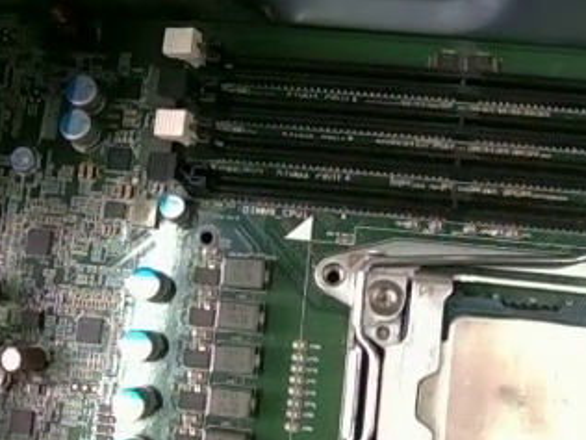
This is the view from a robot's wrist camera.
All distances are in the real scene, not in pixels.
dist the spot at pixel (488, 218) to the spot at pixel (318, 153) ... 4 cm
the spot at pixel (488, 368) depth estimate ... 17 cm
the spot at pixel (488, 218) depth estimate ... 18 cm
